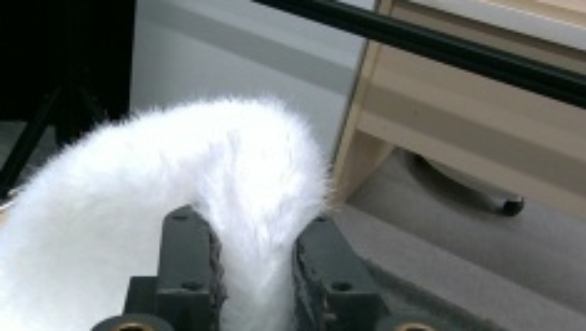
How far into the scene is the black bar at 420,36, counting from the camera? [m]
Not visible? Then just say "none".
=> 0.97
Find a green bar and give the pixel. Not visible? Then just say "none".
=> none
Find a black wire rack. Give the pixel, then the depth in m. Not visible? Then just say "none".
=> none
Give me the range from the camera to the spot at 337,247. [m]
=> 0.10
